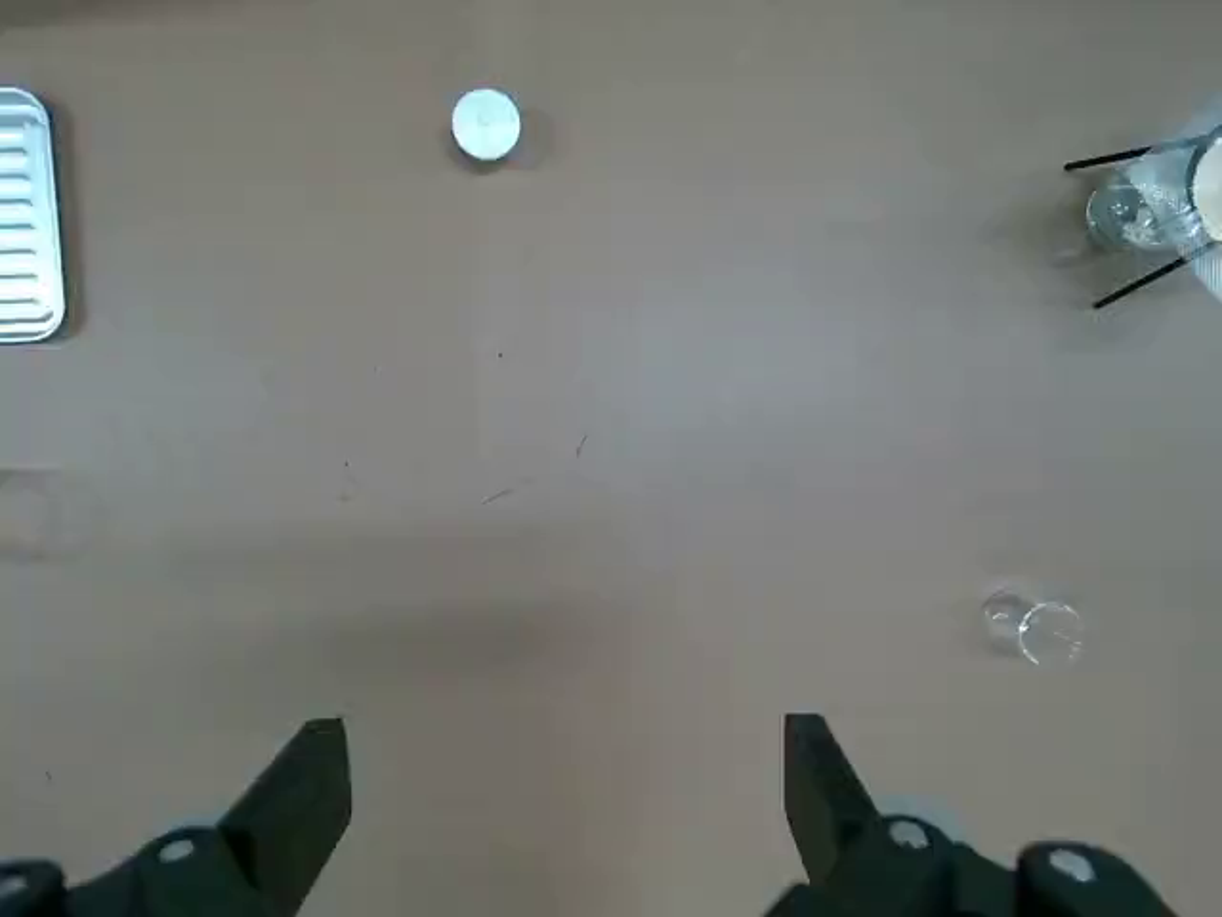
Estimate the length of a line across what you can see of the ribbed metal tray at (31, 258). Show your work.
Actual size ≈ 19.4 cm
Opposite edges: (32, 96), (32, 341)
Size in pixels = 341 − 96 = 245 px
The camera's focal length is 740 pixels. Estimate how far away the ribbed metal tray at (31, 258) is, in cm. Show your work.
Distance = focal length × actual size / size in pixels = 740 × 19.4 / 245 = 58.6 cm
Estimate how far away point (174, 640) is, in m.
0.61
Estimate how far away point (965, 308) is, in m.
0.61
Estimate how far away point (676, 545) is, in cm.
61.8
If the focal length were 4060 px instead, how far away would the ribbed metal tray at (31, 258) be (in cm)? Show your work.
Distance = focal length × actual size / size in pixels = 4060 × 19.4 / 245 = 321.5 cm
